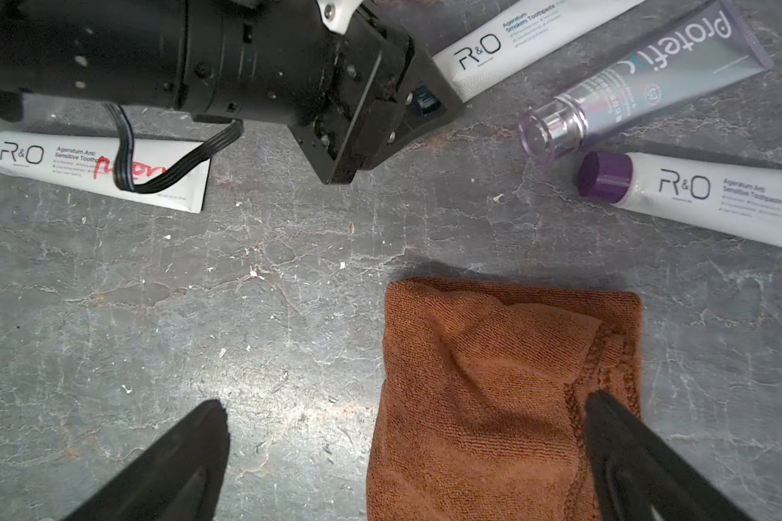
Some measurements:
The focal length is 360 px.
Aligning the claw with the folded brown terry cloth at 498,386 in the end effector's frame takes 2 inches to the right and 3 inches down.
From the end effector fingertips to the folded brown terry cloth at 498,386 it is 5 inches.
